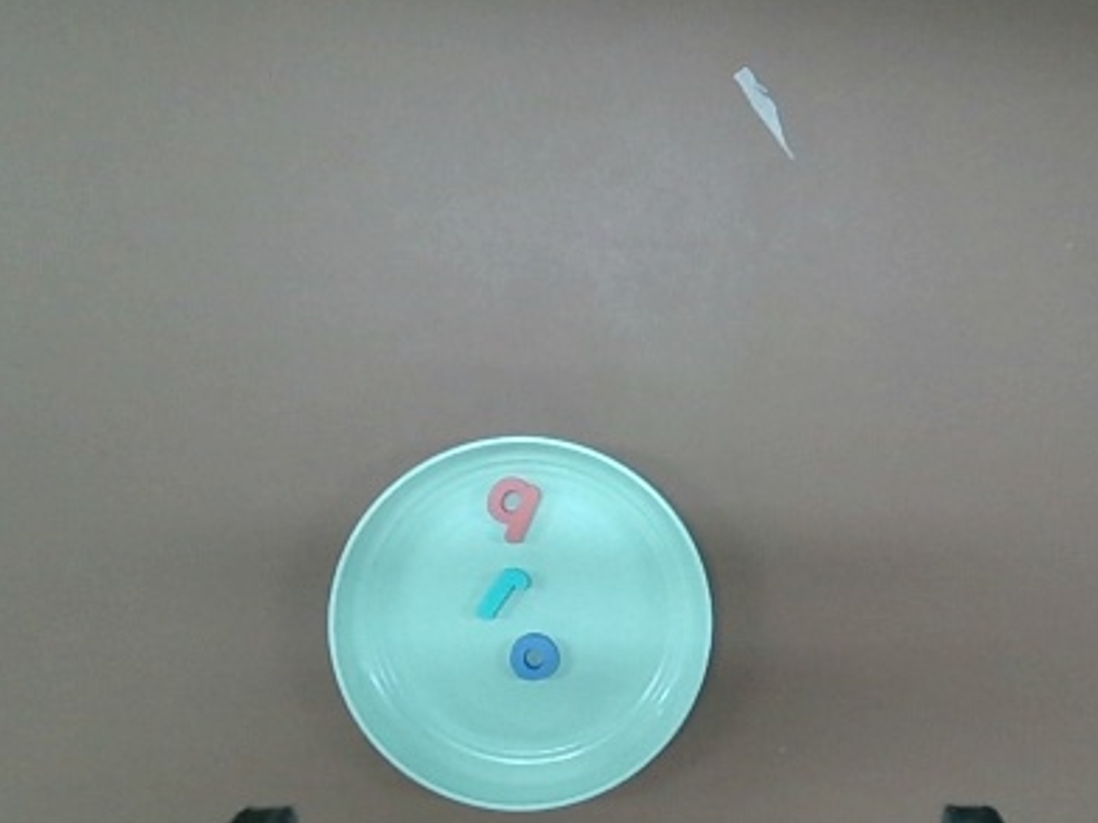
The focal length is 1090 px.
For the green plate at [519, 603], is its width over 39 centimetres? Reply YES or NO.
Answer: NO
